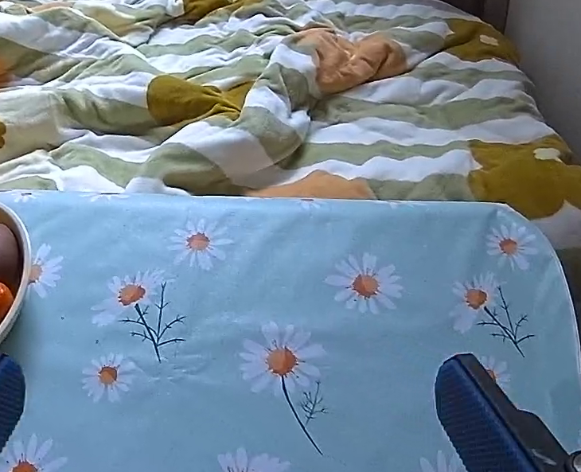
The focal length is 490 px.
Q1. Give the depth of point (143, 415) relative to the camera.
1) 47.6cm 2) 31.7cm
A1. 2)

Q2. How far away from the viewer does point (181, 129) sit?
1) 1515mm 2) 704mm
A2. 2)

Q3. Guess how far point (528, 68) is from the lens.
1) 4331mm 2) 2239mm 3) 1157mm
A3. 3)

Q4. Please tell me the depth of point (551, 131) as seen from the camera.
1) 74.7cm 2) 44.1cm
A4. 1)

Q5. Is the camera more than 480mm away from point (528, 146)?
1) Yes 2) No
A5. 1)

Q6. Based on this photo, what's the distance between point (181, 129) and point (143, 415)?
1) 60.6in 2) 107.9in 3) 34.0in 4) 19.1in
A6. 4)

